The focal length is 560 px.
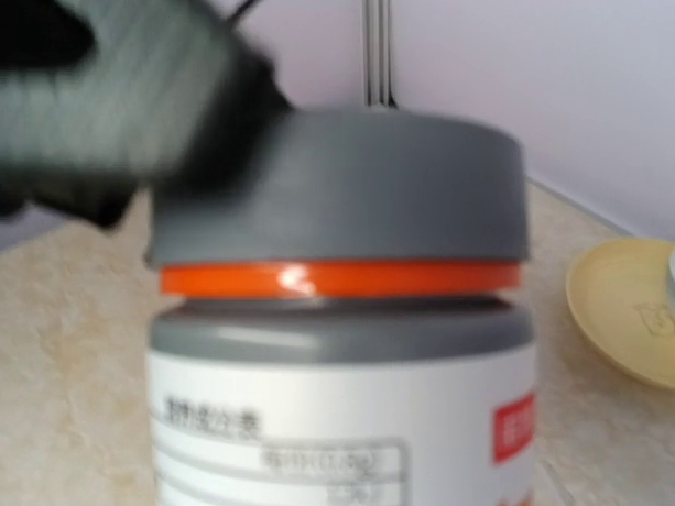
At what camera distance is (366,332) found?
51mm

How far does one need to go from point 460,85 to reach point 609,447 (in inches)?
21.50

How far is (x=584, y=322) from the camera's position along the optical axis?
482 millimetres

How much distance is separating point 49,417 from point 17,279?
0.22m

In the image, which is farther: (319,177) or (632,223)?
(632,223)

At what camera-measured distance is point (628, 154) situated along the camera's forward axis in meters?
0.59

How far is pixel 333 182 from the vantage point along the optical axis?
5.2 cm

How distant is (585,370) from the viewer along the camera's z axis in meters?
0.46

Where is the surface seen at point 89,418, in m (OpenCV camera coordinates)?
(-0.210, 0.141, 0.443)

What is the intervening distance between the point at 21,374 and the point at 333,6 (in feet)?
2.14

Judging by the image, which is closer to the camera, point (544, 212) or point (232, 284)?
point (232, 284)

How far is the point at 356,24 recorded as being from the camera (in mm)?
849

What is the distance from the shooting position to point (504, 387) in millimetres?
58

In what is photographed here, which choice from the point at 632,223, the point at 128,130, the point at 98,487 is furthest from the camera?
the point at 632,223

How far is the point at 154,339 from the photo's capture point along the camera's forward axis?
0.206 feet

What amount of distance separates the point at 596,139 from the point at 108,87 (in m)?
0.67

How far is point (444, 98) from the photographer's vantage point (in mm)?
820

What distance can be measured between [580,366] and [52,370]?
481 mm

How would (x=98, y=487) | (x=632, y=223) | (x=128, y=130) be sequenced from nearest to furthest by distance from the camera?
(x=128, y=130), (x=98, y=487), (x=632, y=223)

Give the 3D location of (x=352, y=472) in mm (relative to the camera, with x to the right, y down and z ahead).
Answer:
(1, 20, 49)

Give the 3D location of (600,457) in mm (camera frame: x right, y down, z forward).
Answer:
(202, 157, 394)

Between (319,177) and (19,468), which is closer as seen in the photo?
(319,177)

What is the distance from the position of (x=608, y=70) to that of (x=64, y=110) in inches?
25.29
